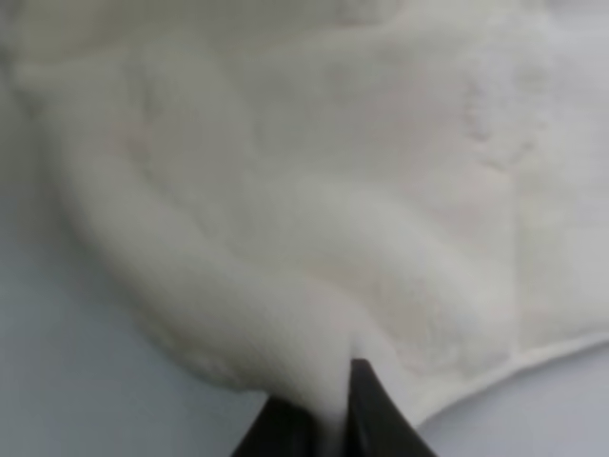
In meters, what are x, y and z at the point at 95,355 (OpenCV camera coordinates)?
(-0.055, 0.032, 0.153)

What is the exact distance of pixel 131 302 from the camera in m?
0.15

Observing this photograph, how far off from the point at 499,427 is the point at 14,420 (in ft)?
0.48

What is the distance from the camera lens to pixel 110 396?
0.511 feet

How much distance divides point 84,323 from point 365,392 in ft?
0.28

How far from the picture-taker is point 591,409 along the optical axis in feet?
0.67

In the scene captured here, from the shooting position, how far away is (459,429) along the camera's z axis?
0.19 meters

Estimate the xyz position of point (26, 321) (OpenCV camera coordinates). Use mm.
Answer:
(-70, 22, 146)

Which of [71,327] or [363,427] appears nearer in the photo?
[363,427]

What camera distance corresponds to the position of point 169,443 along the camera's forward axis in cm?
16.1

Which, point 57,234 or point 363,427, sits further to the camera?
point 57,234

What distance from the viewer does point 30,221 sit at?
0.14 meters

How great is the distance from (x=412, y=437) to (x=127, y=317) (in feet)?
0.30

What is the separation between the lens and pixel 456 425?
18.5 centimetres

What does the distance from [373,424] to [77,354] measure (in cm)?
9.3

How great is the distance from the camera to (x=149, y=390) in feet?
0.52
